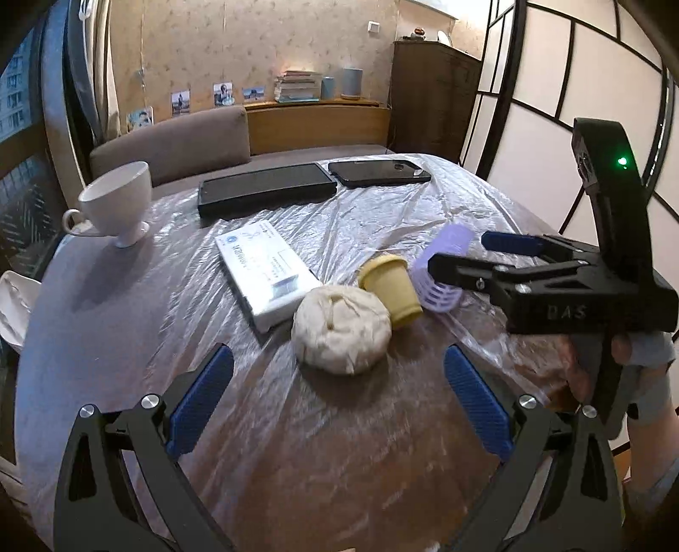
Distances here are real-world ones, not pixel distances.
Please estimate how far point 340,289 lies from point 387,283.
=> Around 3 cm.
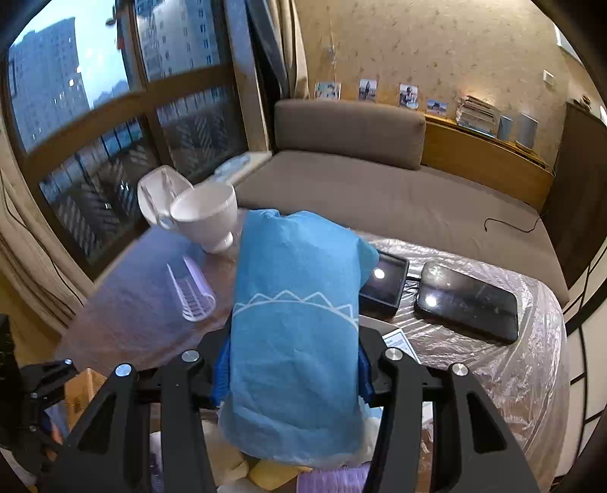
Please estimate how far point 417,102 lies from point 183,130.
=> Around 141 cm.
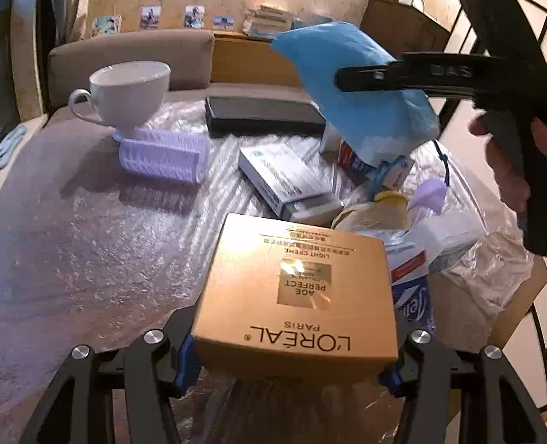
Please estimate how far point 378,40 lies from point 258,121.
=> Around 178 cm.
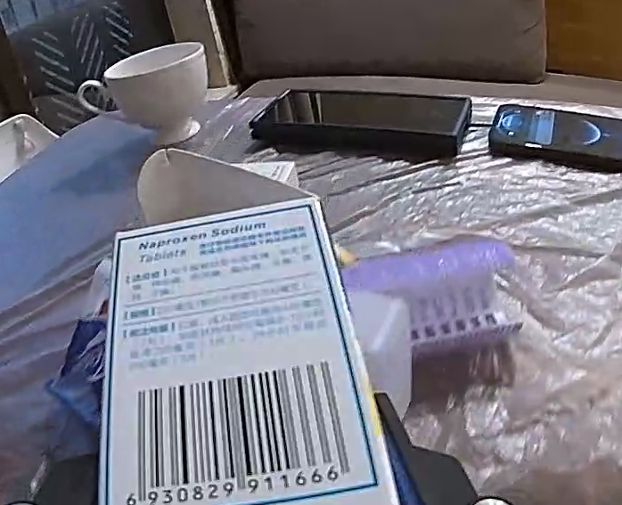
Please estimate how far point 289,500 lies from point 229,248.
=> Around 5 cm.
